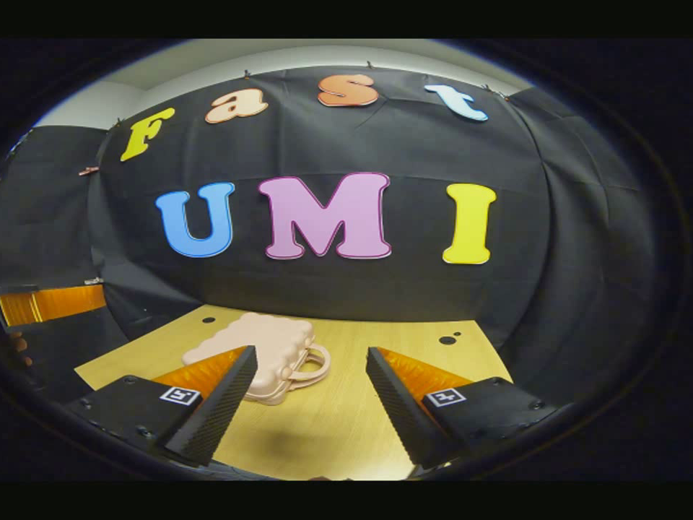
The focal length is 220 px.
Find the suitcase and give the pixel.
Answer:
[265, 347]

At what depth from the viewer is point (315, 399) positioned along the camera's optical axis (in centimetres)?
38.4

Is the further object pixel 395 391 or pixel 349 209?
pixel 349 209

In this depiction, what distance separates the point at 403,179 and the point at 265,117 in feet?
1.560

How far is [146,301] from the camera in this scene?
0.581 meters

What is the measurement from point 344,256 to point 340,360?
0.341 meters

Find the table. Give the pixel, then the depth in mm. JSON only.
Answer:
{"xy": [352, 426], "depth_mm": 307}

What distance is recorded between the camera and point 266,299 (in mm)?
729

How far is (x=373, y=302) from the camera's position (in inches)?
27.88

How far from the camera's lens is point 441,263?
2.099 feet

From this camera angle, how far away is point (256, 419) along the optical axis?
0.963ft

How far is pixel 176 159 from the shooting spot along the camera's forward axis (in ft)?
1.676

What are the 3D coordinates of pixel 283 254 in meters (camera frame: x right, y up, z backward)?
(-0.193, 0.020, -0.656)

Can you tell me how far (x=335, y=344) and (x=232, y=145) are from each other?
78.3 centimetres

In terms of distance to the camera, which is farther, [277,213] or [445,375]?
[277,213]

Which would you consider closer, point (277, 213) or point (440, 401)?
point (440, 401)

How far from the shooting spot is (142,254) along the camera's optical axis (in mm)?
544

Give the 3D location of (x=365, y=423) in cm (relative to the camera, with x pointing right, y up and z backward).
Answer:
(6.1, -36.9, -31.6)

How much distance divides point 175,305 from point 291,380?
0.701 m
